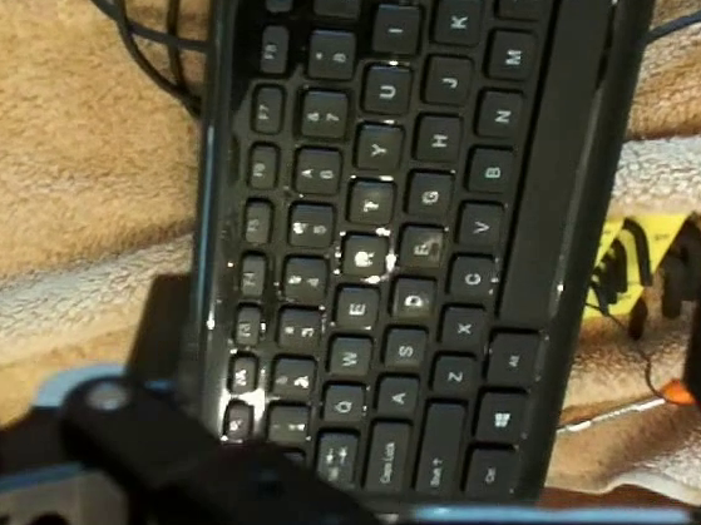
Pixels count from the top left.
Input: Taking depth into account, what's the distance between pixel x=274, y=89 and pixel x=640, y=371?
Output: about 18.7 centimeters
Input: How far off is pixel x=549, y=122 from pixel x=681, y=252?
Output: about 8.8 centimeters
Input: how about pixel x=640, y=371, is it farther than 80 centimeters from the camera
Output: no
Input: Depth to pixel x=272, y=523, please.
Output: about 8.7 centimeters
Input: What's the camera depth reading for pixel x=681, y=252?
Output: about 35.2 centimeters
